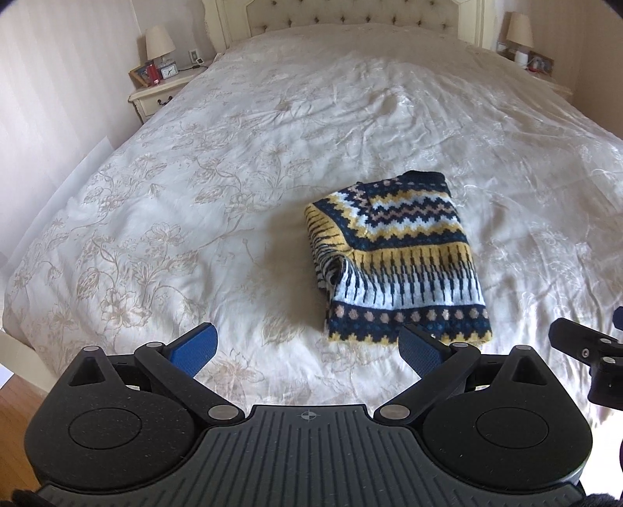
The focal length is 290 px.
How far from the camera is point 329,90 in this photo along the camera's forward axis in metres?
0.723

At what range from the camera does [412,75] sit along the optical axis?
796mm

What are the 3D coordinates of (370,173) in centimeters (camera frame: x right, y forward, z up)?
(10.6, 46.3, 14.7)

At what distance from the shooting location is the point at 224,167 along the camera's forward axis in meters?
0.521

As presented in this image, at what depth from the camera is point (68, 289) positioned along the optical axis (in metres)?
0.347

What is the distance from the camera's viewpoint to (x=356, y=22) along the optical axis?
120.3 cm

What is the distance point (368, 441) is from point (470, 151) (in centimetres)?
58.7

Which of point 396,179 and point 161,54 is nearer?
point 396,179

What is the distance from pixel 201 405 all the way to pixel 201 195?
1.528 ft

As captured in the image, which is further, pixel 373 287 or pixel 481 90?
pixel 481 90

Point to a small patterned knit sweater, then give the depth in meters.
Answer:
(401,257), 0.321 meters

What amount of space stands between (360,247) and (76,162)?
151.2 cm

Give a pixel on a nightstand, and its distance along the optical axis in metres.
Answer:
(159, 91), 1.330 metres

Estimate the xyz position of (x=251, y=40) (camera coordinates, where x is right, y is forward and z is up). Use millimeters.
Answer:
(-299, 1194, 1179)

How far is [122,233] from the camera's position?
1.398ft

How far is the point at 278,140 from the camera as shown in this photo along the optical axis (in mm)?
557

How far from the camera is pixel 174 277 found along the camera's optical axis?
0.368 meters

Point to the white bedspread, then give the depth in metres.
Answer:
(194, 203), 0.464 metres

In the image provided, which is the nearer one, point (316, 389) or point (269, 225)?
point (316, 389)

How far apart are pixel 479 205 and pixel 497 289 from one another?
15.5 centimetres
